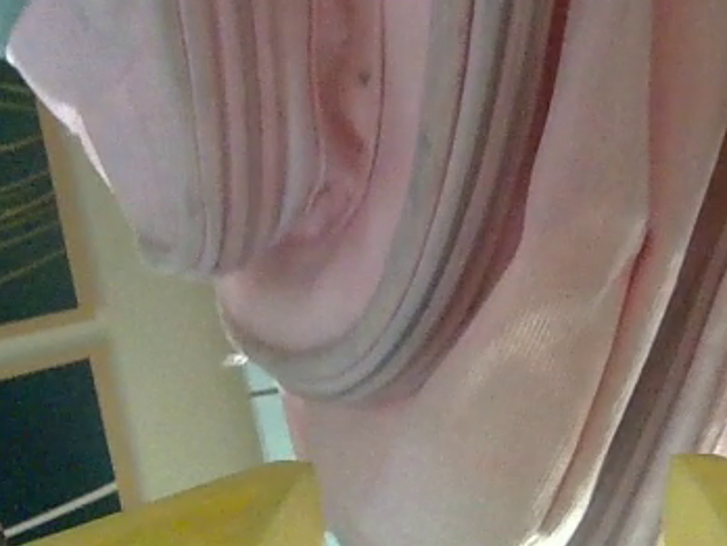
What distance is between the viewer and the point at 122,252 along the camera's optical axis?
2.477 ft

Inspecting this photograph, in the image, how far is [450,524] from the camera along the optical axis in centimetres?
12.8

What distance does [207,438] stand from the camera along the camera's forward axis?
0.751m

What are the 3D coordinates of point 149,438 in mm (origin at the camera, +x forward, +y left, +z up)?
(738, 177, -137)

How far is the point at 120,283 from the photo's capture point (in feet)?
2.462

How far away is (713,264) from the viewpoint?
10.7cm

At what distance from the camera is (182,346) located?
0.757 m

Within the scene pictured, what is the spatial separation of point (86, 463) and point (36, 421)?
0.052 metres

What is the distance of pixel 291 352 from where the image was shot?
0.136 meters

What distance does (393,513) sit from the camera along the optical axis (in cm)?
13.6

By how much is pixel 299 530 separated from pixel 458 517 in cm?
4.3

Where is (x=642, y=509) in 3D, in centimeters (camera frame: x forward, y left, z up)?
(12.5, -4.3, -3.6)

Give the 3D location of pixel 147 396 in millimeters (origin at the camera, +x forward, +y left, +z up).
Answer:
(743, 181, -103)

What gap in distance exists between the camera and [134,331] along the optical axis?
0.747m

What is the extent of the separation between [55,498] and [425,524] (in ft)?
2.115
